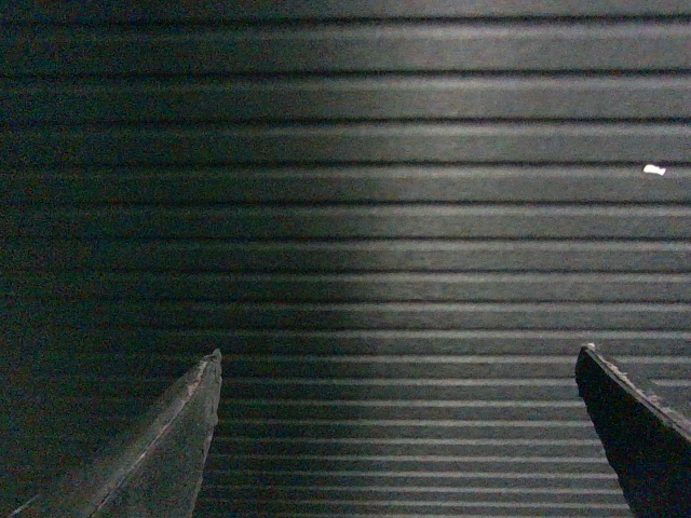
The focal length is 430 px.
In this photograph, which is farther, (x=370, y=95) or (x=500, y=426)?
(x=500, y=426)

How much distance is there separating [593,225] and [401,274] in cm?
12.0

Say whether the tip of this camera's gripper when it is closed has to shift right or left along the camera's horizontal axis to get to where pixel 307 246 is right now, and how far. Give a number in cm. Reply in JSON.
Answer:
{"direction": "left", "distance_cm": 4.0}

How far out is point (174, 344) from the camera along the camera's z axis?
30.7 cm

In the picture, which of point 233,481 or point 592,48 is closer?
point 592,48

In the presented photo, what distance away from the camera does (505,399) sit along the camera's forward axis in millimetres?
339

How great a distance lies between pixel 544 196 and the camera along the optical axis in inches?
9.97

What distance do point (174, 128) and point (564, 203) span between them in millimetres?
227

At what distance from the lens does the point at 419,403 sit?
0.342 meters

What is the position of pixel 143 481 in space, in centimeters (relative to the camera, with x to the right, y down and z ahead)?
(-3.4, 3.5, 6.9)

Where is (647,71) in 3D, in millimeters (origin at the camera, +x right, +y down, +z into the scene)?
(150, -101, 223)

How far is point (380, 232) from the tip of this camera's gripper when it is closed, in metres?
0.171

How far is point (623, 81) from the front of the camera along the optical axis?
0.225 m

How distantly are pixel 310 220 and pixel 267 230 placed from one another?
0.091 feet

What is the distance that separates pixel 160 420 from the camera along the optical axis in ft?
0.253

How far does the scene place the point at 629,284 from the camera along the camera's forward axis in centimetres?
28.4

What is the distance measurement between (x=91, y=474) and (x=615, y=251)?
292 mm

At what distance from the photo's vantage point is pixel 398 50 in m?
0.218

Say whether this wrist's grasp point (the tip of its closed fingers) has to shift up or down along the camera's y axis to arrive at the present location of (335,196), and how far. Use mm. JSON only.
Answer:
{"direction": "up", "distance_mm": 64}

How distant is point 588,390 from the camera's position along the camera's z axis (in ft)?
0.304

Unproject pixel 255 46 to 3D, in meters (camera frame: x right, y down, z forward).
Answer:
(-0.051, -0.111, 0.217)

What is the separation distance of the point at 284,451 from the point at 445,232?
242mm

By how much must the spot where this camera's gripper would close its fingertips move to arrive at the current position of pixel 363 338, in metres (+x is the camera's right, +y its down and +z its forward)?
(-0.004, 0.027, 0.206)

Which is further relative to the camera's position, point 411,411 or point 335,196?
point 411,411

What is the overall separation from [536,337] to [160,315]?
262 mm
